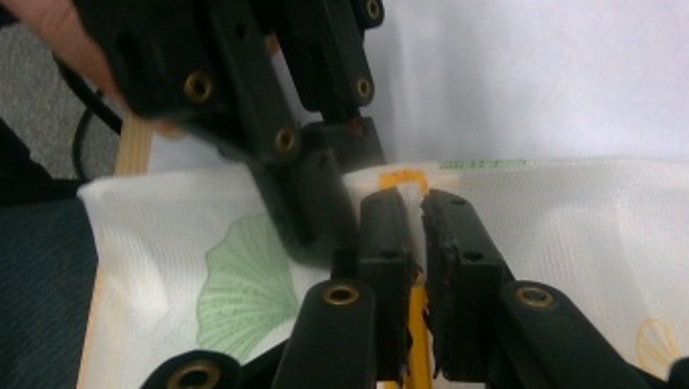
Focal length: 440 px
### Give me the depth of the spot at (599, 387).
0.050 m

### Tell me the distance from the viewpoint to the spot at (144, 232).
0.144 m

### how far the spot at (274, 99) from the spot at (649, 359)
0.135 m

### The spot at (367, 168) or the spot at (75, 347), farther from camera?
the spot at (75, 347)

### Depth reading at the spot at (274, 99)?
0.107 m

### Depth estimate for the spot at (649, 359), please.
0.128 m

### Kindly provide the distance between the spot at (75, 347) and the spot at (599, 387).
0.223 m

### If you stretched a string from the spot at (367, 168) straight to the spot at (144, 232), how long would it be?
0.077 m

